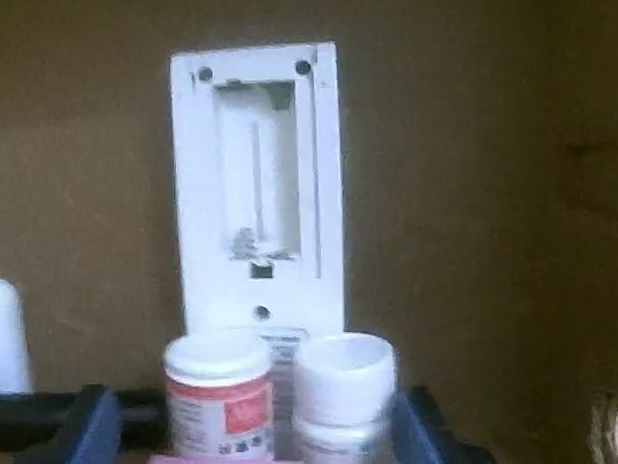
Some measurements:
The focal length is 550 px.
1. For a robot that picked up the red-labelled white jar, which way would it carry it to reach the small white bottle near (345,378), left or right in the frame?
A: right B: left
A
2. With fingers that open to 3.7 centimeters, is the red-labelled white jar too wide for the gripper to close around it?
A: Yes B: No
B
